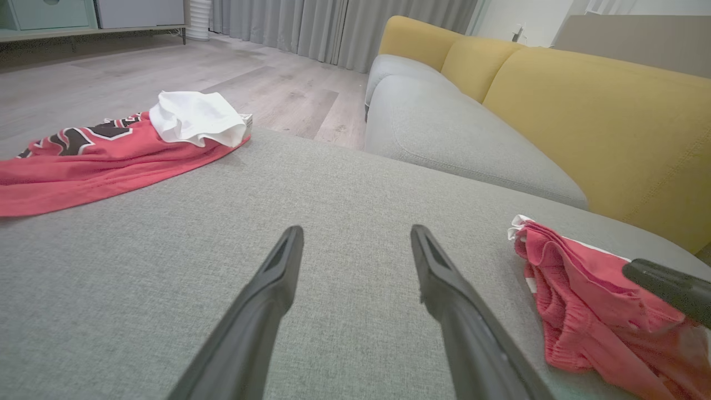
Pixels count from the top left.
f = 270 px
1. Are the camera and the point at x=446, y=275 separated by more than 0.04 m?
yes
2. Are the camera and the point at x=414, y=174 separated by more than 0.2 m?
yes
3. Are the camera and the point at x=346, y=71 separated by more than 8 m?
no
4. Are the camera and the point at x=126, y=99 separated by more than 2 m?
no
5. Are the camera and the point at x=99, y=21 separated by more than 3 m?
no
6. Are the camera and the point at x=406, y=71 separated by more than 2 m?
no
